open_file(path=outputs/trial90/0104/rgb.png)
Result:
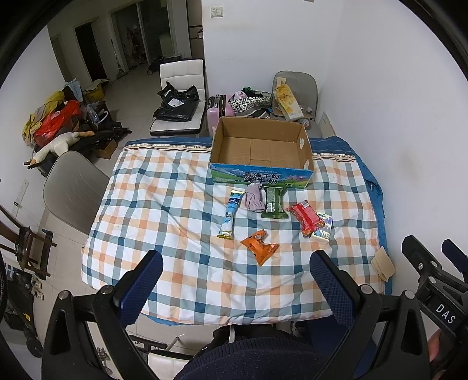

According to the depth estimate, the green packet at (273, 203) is 0.55 m from the camera.
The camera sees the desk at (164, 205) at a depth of 0.58 m.
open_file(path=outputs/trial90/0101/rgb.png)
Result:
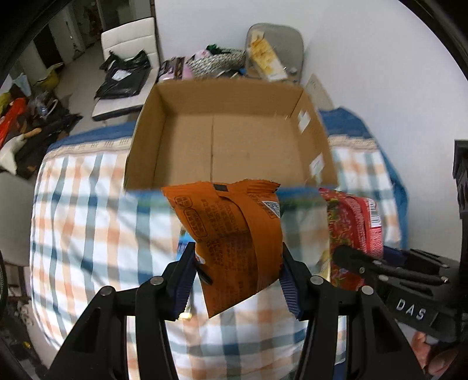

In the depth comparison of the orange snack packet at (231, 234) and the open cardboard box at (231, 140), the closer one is the orange snack packet.
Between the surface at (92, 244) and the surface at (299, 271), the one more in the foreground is the surface at (299, 271).
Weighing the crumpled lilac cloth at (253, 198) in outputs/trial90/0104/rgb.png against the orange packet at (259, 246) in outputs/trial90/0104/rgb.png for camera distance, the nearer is the orange packet.
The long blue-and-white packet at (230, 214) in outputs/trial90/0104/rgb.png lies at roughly 0.56 m from the camera.
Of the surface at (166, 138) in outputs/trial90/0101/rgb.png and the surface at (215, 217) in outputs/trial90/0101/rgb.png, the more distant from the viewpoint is the surface at (166, 138) in outputs/trial90/0101/rgb.png.
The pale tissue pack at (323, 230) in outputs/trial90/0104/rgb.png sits 0.52 m from the camera.
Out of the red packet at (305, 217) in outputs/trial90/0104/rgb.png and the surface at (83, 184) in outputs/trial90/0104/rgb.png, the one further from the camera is the surface at (83, 184) in outputs/trial90/0104/rgb.png.
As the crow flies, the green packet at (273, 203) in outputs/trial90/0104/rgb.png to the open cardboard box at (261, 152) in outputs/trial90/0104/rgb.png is 0.25 m.
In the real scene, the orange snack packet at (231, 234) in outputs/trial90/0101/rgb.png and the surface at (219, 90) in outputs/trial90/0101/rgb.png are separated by 0.35 m, point to point.
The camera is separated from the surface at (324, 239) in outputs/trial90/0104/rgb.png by 0.51 m.
